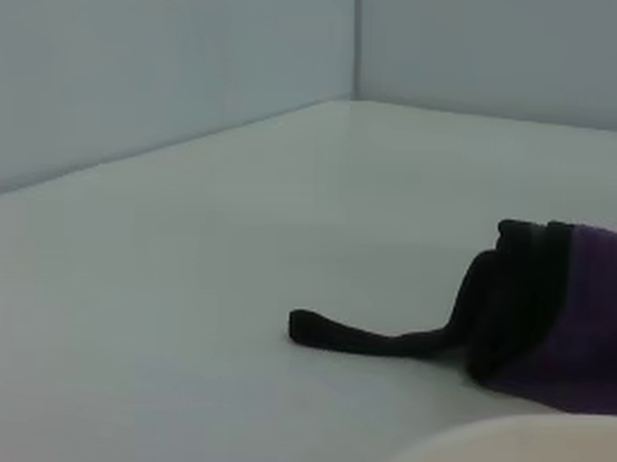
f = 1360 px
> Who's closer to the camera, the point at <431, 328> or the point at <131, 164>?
the point at <431, 328>
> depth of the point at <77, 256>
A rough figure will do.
54 cm
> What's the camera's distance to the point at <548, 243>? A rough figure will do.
41 cm
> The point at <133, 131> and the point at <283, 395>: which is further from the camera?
the point at <133, 131>
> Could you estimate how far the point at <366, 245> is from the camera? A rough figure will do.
57 cm
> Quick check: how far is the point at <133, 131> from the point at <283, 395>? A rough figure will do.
32 cm
